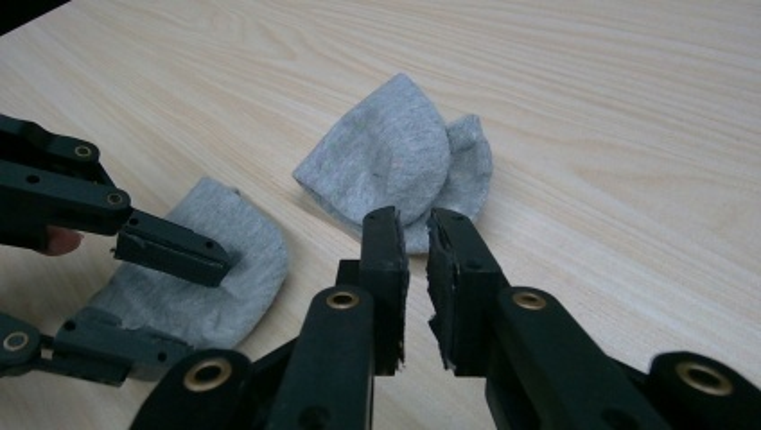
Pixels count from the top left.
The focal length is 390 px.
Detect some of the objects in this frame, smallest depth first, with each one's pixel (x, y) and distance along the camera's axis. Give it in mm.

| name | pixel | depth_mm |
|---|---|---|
| gray fabric cap | [194, 314] | 162 |
| gray fabric cap | [392, 147] | 169 |

